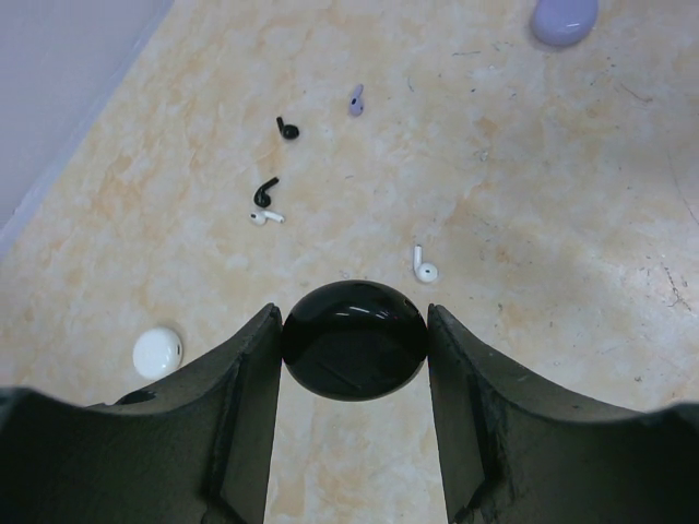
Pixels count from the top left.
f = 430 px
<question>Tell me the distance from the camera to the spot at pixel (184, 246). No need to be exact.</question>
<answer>43 cm</answer>
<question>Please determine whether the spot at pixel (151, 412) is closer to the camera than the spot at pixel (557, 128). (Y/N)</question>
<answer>Y</answer>
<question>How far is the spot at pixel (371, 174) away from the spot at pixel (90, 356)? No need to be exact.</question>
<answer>35 cm</answer>
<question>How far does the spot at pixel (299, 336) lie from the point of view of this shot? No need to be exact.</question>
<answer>13 cm</answer>
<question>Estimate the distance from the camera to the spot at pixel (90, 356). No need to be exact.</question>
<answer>44 cm</answer>
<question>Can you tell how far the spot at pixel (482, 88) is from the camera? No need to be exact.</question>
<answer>37 cm</answer>
